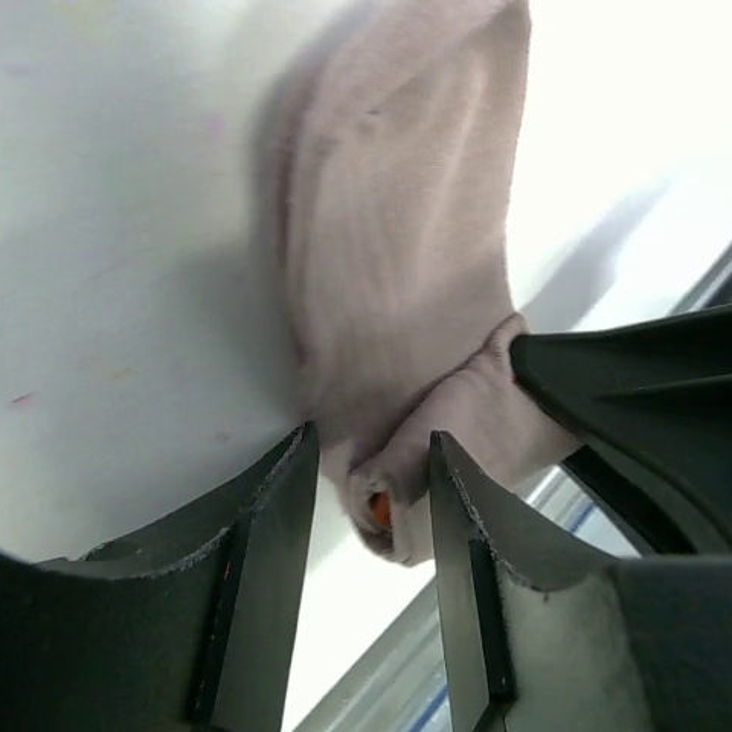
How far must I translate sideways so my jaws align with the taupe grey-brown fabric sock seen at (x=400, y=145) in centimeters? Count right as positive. +0.7
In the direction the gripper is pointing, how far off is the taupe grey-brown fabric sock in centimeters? 4.1
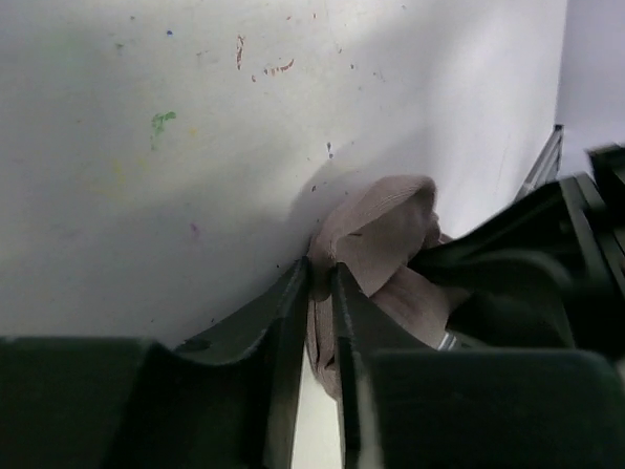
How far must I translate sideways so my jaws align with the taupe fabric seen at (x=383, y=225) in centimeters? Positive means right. +2.5
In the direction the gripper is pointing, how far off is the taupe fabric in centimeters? 2.3
